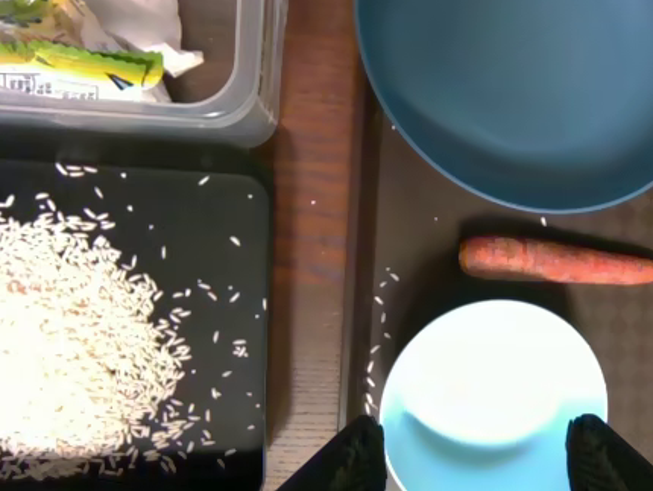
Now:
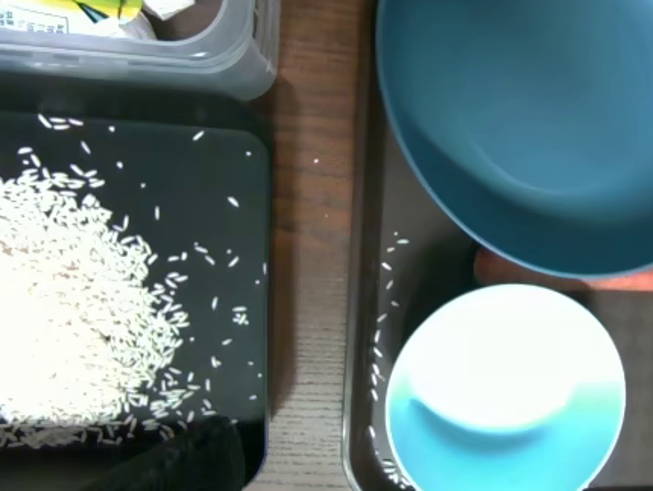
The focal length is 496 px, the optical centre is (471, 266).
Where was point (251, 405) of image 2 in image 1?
[249, 434]
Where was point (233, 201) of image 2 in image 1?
[235, 240]
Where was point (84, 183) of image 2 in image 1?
[96, 225]
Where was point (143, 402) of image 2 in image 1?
[145, 433]
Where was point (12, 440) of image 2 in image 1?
[17, 472]
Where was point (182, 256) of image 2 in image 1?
[186, 292]
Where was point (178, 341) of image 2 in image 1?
[180, 373]
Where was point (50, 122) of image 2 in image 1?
[67, 170]
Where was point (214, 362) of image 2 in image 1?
[215, 393]
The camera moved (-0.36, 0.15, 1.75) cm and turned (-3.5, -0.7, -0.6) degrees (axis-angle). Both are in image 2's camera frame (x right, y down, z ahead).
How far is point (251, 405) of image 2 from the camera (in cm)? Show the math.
Match in image 1: (249, 434)
Lens distortion: small
Corrected for the turn = (249, 434) rotated by (3.5, 0.7, 0.6) degrees = (259, 398)
Shift in x = 259 - 251 = 8 px, too small to triangulate
Depth ≈ 26.3 cm
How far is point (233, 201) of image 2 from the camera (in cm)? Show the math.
Match in image 1: (235, 240)
Lens distortion: small
Corrected for the turn = (235, 240) rotated by (3.5, 0.7, 0.6) degrees = (242, 207)
Shift in x = 242 - 233 = 9 px, too small to triangulate
Depth ≈ 25.3 cm
